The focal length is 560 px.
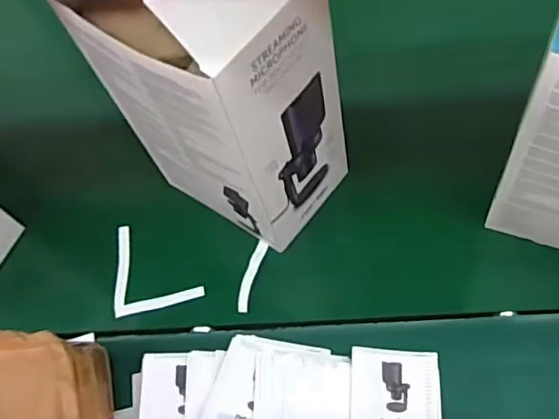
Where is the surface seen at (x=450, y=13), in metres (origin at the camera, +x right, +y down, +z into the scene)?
(0.215, -0.238, 0.712)

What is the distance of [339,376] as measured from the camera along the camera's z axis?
0.445 metres

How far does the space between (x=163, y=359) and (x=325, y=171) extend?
0.228m

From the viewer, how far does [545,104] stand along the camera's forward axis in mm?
356

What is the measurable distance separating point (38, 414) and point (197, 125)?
23.5 centimetres

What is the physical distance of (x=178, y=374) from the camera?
47.8cm

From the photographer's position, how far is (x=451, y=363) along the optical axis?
0.454 m

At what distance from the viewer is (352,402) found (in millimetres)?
433

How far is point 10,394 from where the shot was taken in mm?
418

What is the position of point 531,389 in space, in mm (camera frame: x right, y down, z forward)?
(216, 154, 433)

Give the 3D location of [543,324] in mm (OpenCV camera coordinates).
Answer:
(239, 103, 462)

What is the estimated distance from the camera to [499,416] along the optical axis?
0.427 metres

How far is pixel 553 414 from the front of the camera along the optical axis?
1.371 ft

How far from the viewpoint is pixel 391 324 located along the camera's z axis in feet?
1.582
